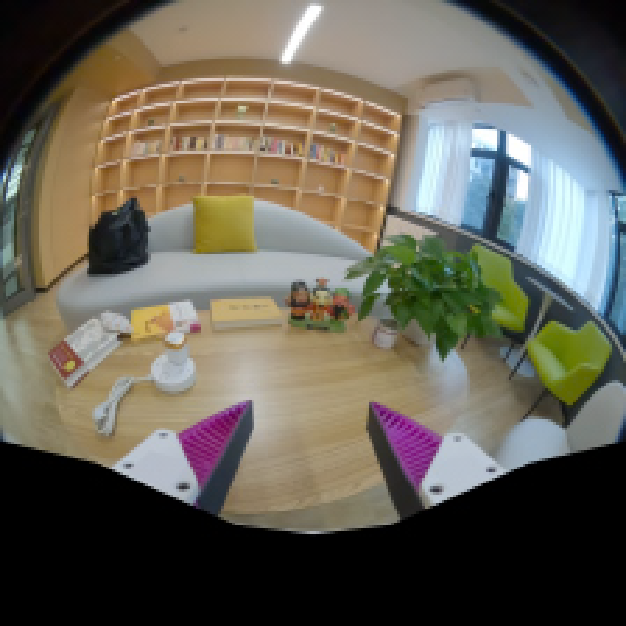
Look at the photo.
**Can the camera see the wooden table right now? Answer yes or no.**
yes

**Compare the depth of the surface at (353,339) and the potted plant at (426,289). Which is farther? Tell me briefly.**
Farther: the surface at (353,339)

**Point to a grey sofa, then give the depth in metres.**
(238,266), 1.187 m

